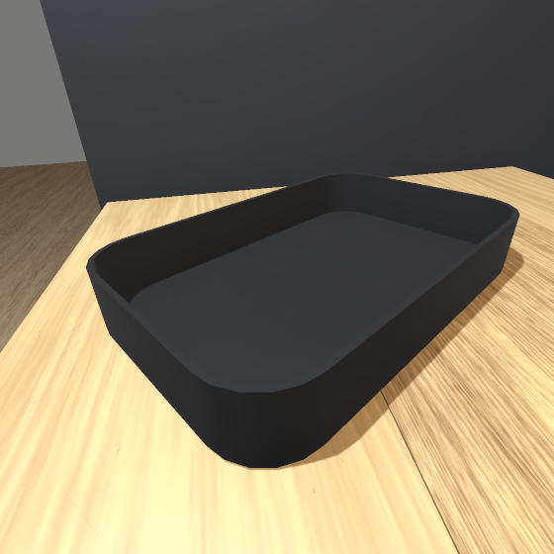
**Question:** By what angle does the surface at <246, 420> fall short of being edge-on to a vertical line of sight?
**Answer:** About 0 degrees

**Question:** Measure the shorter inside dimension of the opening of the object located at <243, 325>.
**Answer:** About 20.3 centimeters

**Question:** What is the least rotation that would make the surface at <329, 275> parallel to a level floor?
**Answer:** About 0 degrees

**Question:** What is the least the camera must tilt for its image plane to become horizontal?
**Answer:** About 60 degrees

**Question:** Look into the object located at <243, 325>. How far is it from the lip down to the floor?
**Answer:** About 4.7 centimeters

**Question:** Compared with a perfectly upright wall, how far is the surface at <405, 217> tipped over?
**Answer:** About 0 degrees

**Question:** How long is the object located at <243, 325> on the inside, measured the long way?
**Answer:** About 31.6 centimeters

